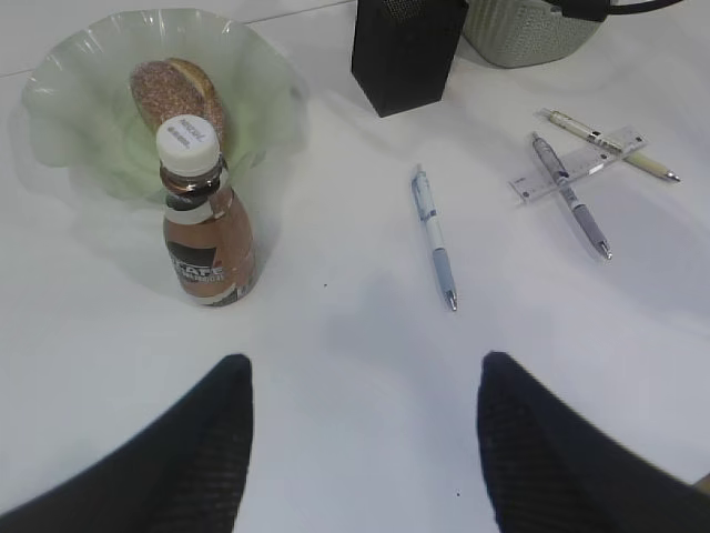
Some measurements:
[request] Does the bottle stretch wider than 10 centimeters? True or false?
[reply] false
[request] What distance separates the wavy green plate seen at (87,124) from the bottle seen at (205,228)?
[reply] Looks like 22.0 centimeters.
